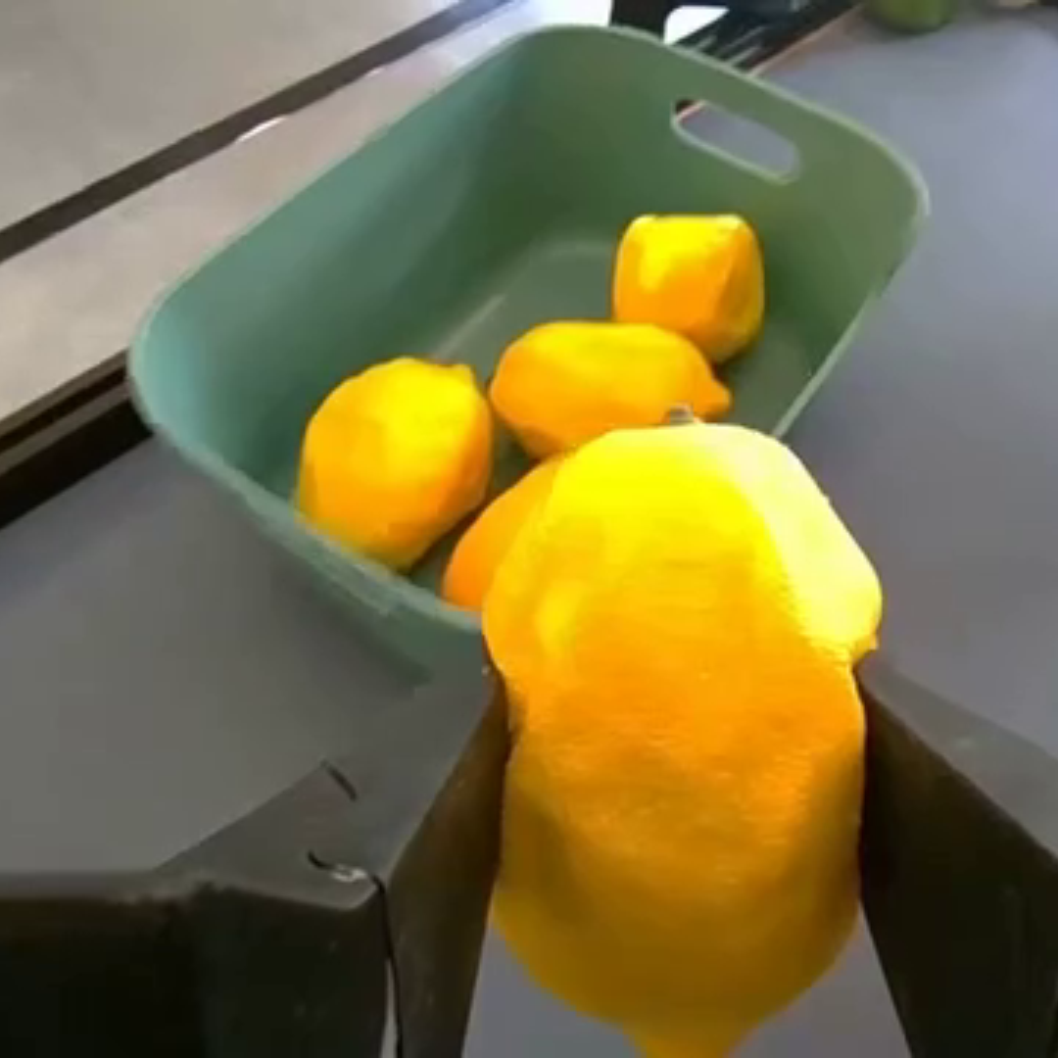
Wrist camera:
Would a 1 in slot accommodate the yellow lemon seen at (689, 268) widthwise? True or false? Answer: false
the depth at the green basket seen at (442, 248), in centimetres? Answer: 31.9 cm, roughly.
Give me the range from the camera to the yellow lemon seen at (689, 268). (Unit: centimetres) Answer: It's roughly 29.1 cm from the lens.
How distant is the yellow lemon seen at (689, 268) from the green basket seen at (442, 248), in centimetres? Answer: Roughly 8.6 cm in a straight line.
